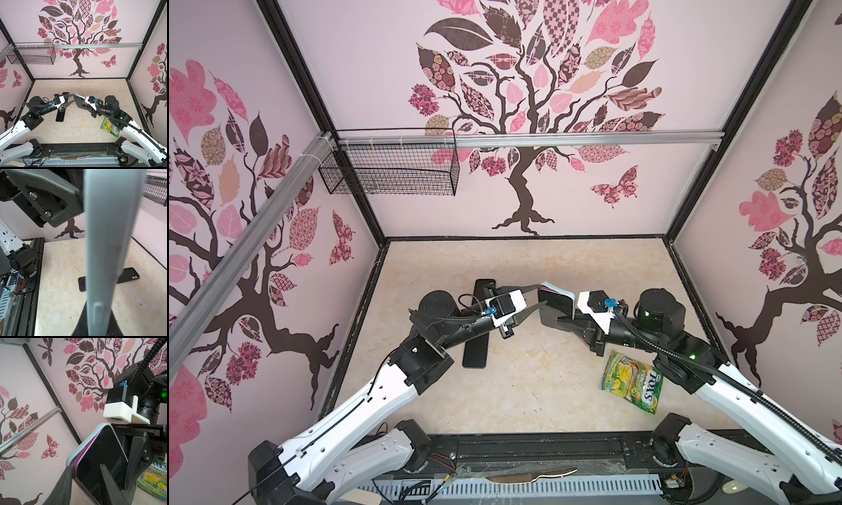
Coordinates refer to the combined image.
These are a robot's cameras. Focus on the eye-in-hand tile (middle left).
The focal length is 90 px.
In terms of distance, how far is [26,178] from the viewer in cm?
8.1

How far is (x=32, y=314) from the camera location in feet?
1.25

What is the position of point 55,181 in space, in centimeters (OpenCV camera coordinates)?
(-1.9, -4.7, 6.7)

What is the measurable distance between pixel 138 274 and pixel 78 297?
34.0cm

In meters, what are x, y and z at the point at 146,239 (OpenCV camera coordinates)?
(0.502, -0.094, 0.669)

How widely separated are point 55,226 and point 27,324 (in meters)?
0.38

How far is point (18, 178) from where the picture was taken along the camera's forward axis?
0.278 ft

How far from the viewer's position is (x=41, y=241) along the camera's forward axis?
71.9cm

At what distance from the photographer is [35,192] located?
0.10m

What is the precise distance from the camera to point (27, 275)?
47.4 centimetres

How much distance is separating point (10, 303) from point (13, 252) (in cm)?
18.1

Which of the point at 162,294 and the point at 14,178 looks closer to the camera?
the point at 14,178

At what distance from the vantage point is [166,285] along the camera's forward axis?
44.3cm

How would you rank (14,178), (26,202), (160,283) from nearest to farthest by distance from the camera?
(14,178), (26,202), (160,283)

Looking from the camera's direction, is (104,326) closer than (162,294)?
Yes

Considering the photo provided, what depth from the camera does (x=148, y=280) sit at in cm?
46.6

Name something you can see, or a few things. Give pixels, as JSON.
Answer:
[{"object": "pale blue phone case", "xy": [108, 241]}]

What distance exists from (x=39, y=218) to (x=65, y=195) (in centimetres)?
8.2
